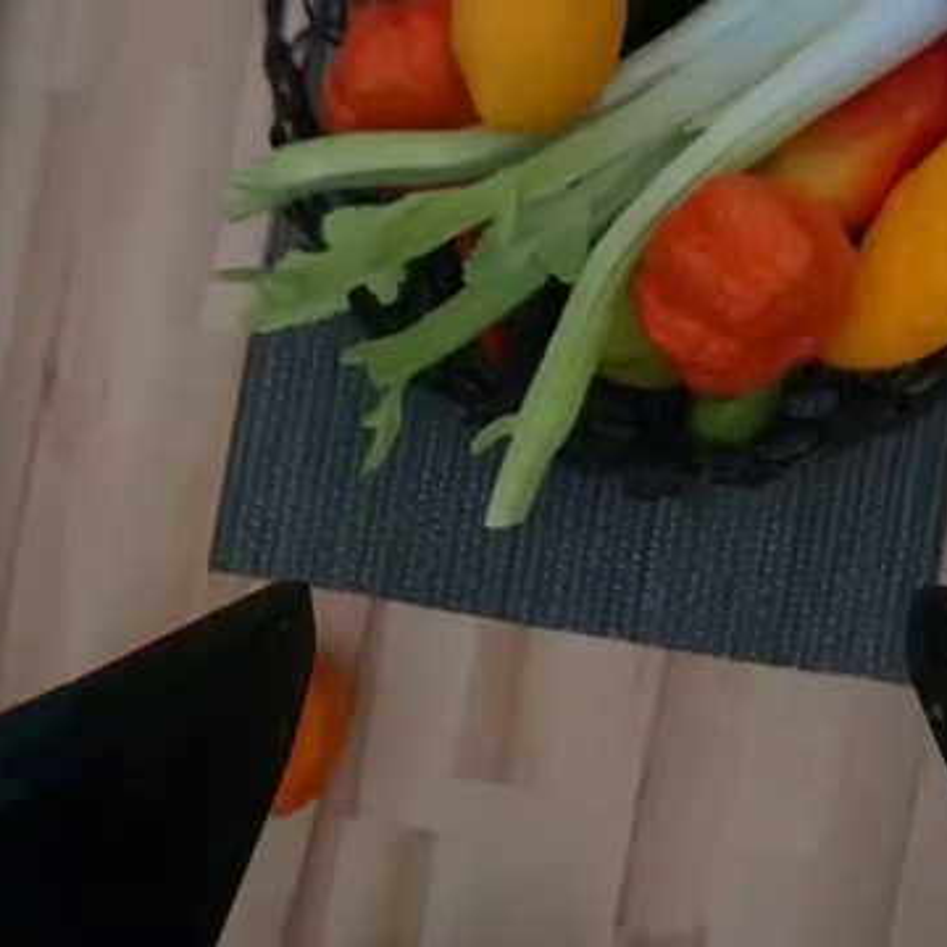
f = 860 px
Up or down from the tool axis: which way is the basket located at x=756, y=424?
Down.

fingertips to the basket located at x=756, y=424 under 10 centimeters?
No.

